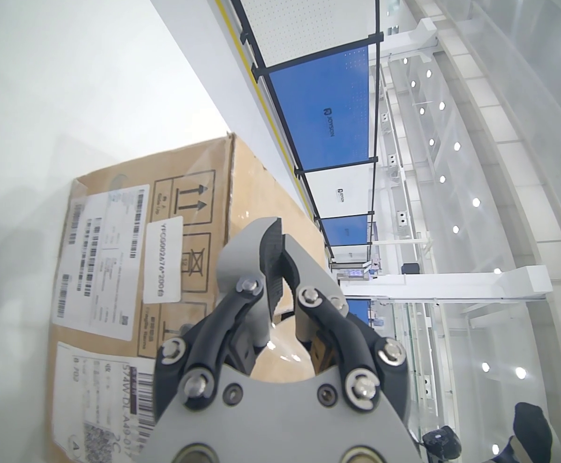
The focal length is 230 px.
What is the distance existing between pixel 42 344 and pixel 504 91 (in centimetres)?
659.8

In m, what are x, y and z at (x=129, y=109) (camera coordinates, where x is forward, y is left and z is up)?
(0.244, 0.169, 0.136)

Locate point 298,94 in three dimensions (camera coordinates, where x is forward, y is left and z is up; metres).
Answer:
(2.394, -0.189, 1.463)

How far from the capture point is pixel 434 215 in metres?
5.654

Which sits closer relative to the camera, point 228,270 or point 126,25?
point 228,270

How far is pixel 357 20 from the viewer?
68.80 inches

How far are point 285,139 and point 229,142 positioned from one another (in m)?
3.091

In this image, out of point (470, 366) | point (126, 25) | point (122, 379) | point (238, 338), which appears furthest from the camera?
point (470, 366)

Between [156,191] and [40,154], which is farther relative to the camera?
[40,154]

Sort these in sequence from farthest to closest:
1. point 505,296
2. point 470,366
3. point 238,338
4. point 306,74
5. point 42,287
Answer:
point 470,366, point 505,296, point 306,74, point 42,287, point 238,338

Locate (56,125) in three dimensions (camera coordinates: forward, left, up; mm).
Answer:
(178, 190, 90)

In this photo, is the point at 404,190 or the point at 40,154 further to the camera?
the point at 404,190

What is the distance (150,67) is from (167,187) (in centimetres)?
24.1

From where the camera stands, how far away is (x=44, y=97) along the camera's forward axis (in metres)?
0.168

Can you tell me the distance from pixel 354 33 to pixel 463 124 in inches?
190.31

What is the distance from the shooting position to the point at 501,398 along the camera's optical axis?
3.926 metres

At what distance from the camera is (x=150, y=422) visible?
109 mm

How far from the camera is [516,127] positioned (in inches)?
156.95

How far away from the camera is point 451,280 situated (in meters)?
4.505

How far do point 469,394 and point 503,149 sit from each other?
5.395m

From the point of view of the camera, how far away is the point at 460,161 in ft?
17.080

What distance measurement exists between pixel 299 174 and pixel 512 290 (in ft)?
15.061

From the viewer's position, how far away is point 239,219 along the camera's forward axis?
130 mm
